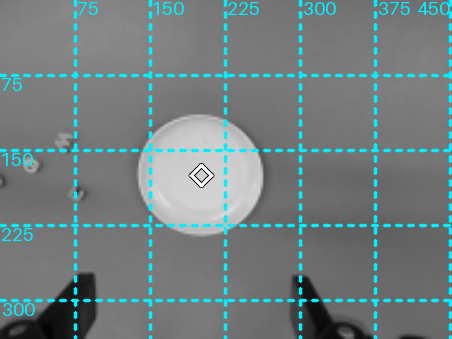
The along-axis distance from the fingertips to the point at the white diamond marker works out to 15.3 inches.
